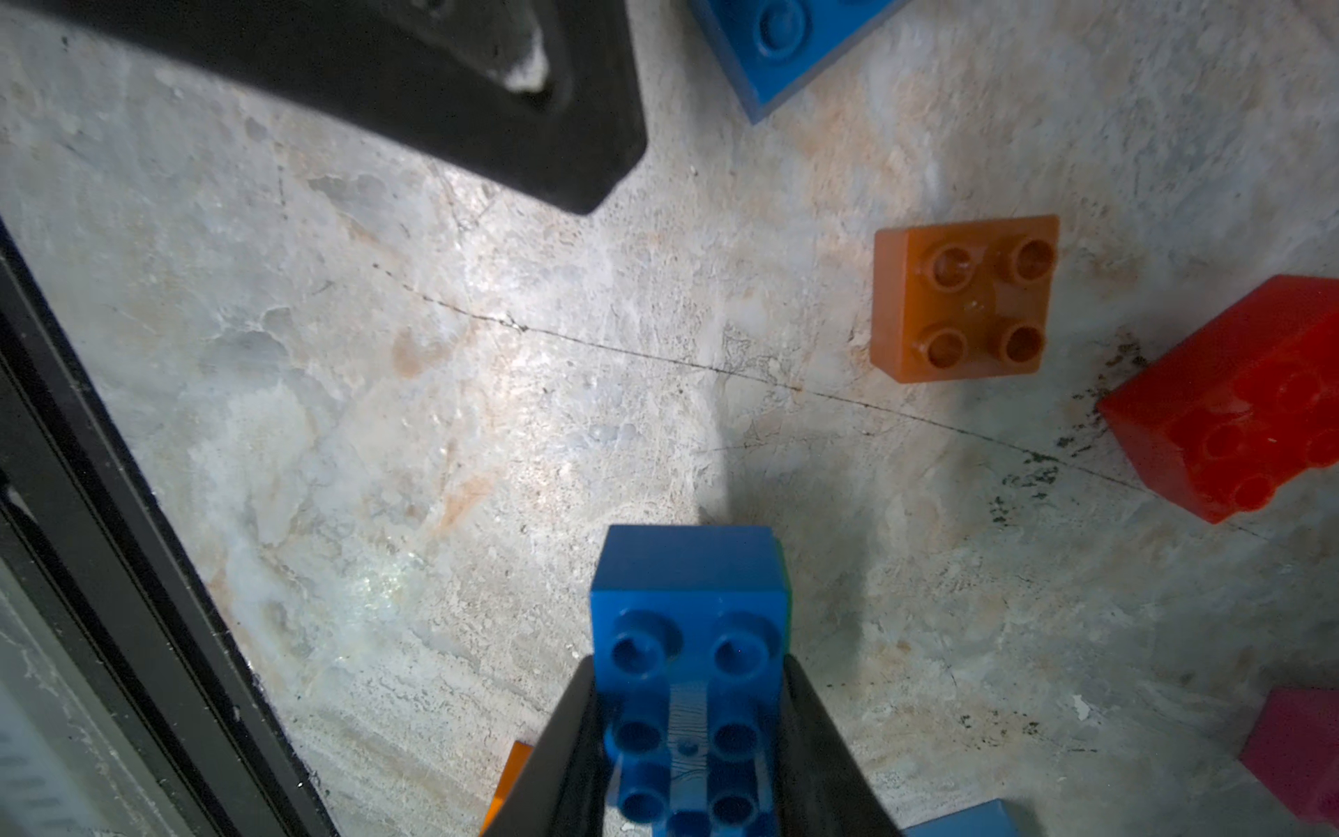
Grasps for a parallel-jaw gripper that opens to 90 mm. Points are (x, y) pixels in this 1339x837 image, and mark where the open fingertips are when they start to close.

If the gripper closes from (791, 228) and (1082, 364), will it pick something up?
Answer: Yes

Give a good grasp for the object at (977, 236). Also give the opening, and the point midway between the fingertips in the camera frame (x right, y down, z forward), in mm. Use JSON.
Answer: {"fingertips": [[831, 308], [1061, 285]], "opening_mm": 54, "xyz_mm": [64, -26, 114]}

